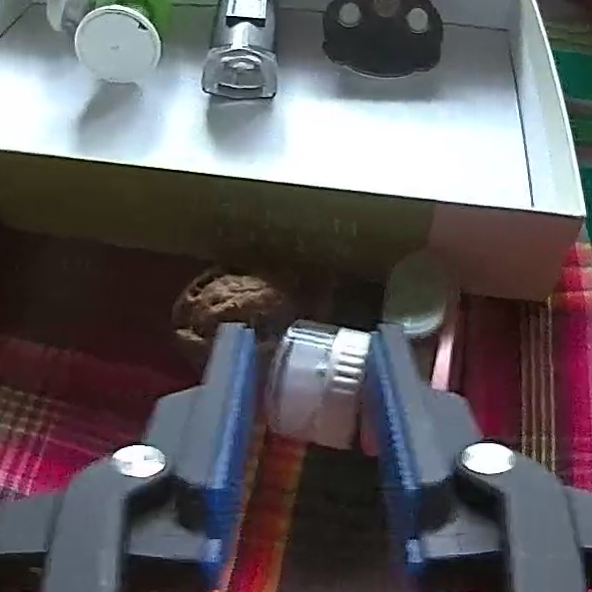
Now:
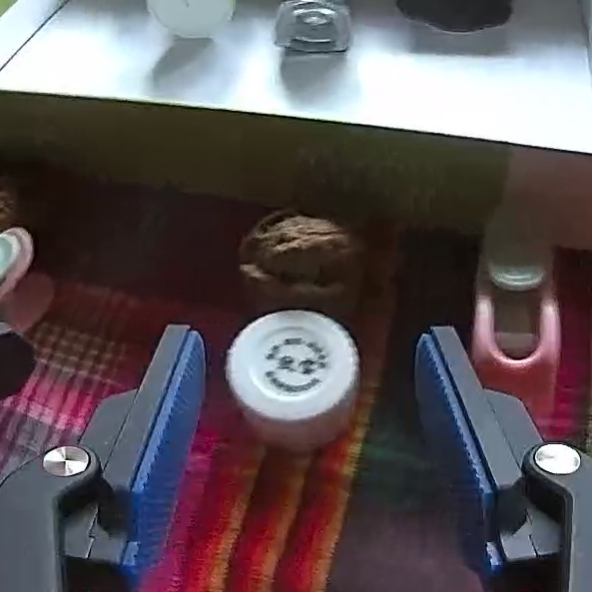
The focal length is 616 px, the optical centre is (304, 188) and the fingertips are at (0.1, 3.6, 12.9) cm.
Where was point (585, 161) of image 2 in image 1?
[511, 216]
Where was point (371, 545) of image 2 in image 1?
out of view
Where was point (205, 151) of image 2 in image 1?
[131, 205]
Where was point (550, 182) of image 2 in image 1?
[476, 236]
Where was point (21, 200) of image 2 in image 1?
out of view
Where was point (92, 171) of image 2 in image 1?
[19, 222]
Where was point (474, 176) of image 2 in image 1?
[400, 232]
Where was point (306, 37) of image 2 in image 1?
[233, 83]
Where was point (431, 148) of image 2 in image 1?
[356, 206]
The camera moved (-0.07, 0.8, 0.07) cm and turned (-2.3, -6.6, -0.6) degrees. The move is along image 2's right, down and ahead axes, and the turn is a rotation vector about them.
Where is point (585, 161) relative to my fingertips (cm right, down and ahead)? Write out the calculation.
Same point in image 1: (511, 216)
Lens distortion: too large to triangulate
Estimated depth ≈ 13.1 cm
Right of the camera ≈ 6.5 cm
Down from the camera ≈ -0.6 cm
Offset = (right, down, depth) - fingertips = (6.5, -0.6, 13.1) - (0.1, 3.6, 12.9) = (6.4, -4.2, 0.2) cm
Between the fingers? no
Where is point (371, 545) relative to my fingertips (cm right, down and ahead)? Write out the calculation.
Same point in image 1: out of view, so can't triangulate
Estimated depth ≈ 11.2 cm
Right of the camera ≈ 1.4 cm
Down from the camera ≈ 7.4 cm
Offset = (right, down, depth) - fingertips = (1.4, 7.4, 11.2) - (0.1, 3.6, 12.9) = (1.3, 3.8, -1.7) cm
Between the fingers? no
